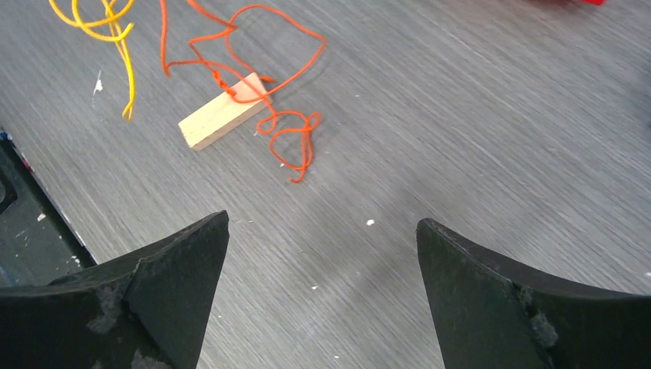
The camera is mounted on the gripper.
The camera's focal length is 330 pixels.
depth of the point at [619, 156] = 21 cm
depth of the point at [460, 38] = 24 cm
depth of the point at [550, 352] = 6 cm
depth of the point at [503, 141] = 23 cm
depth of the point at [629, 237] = 21 cm
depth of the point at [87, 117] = 30 cm
